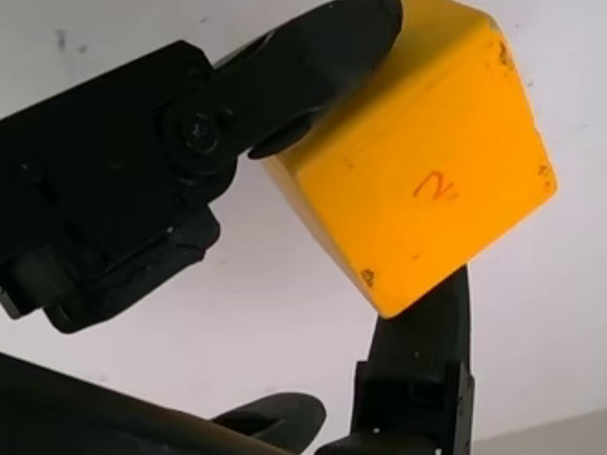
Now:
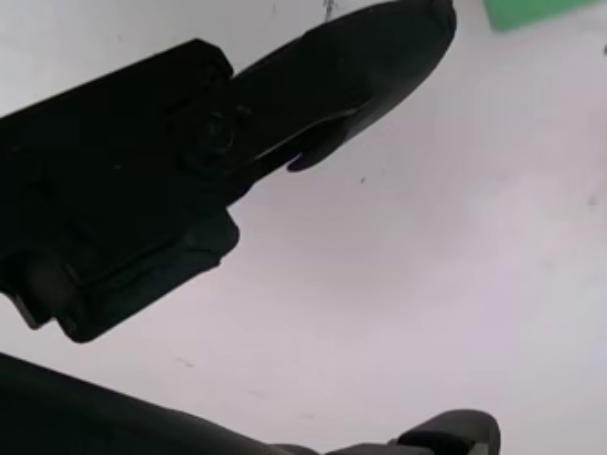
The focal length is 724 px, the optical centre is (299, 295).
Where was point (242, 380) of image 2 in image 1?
[182, 391]
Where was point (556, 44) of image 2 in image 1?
out of view
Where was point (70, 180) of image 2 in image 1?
on the gripper
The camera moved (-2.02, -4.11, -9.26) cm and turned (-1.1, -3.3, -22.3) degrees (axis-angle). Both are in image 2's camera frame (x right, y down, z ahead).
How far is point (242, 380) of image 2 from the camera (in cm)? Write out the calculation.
Match in image 1: (182, 391)
Lens distortion: small
With the camera's turn undone = (182, 391) rotated by (1.1, 3.3, 22.3) degrees = (199, 333)
Disparity in y = 333 - 380 = -47 px
Pixels from centre = 333 - 295 = 38 px
Depth = (focal length · move down - pixels from centre · move ahead) / disparity = (724 · (-4.11) - 38 · (-9.26)) / (-47) = (-2975.64 - (-351.88)) / (-47) = -2623.76 / (-47) = 55.8 cm
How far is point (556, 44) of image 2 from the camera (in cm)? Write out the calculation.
Match in image 1: out of view, so can't triangulate
Estimated depth ≈ 28.3 cm
